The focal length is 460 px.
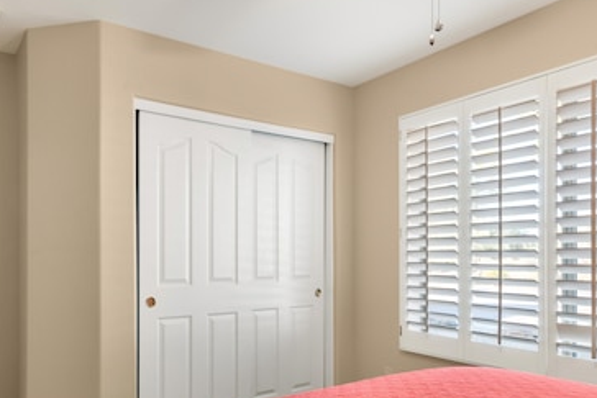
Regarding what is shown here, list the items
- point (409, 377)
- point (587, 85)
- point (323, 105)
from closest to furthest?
point (409, 377) < point (587, 85) < point (323, 105)

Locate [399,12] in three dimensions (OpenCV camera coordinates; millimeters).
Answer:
(531, -998, 2697)

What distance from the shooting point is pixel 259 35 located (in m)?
2.89

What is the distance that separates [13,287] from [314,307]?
82.1 inches

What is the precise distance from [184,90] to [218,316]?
4.80 ft

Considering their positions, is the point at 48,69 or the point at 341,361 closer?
the point at 48,69

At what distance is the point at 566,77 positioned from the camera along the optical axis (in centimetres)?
258

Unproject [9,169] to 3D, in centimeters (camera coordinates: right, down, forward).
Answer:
(-186, -18, 284)

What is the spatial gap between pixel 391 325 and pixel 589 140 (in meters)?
1.65

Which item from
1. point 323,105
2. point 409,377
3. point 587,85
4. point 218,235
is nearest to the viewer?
point 409,377

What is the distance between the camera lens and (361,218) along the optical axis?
3658 millimetres

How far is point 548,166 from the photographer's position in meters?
2.58

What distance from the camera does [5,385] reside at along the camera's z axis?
105 inches

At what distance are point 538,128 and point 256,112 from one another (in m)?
1.70

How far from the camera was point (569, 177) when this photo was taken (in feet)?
8.17

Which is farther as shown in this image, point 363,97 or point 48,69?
point 363,97

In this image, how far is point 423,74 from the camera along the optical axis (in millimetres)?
3290

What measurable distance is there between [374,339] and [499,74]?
194 cm

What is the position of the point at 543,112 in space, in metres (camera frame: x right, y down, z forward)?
(1.28, -0.44, 2.64)

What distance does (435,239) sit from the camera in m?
3.08

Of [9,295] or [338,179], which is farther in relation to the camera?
[338,179]

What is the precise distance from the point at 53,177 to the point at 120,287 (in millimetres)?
731

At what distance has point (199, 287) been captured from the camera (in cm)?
288
